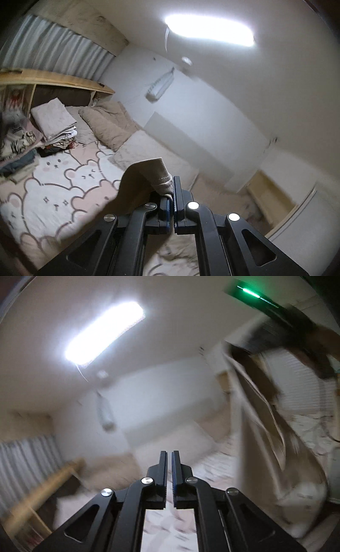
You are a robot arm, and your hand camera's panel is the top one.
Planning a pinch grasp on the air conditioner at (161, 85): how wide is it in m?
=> 0.148
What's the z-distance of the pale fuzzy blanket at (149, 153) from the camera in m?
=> 1.053
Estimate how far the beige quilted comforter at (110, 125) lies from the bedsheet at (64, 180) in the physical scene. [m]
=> 0.611
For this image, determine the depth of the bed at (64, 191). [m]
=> 0.458
